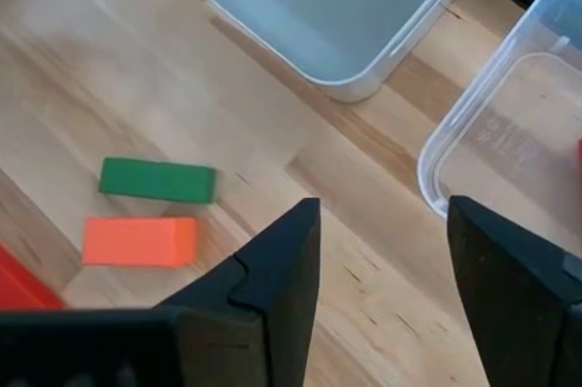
1. Can you say whether moving the gripper left would take it away from the green block near 176,183?
no
2. Would the fingertips end up short of the green block near 176,183 if the gripper moved forward exactly 110 millimeters?
yes
